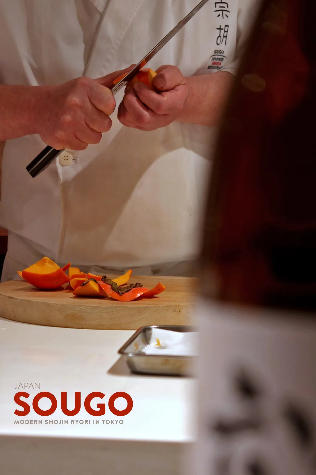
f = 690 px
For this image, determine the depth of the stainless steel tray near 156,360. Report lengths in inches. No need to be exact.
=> Roughly 40 in from the viewpoint.
